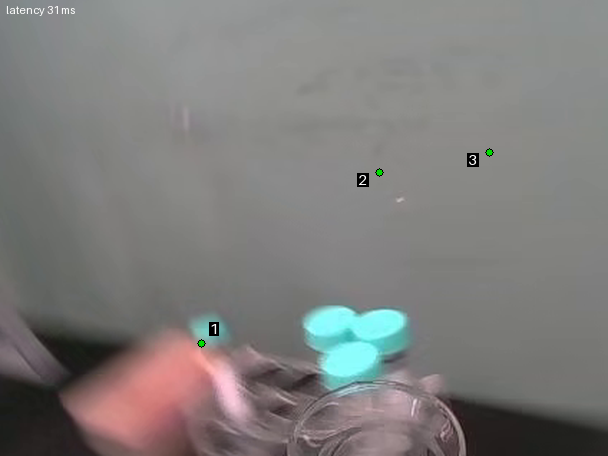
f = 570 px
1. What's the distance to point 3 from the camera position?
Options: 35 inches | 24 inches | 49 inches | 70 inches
24 inches
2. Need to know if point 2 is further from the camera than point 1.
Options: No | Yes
Yes
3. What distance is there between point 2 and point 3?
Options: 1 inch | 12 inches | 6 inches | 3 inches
6 inches
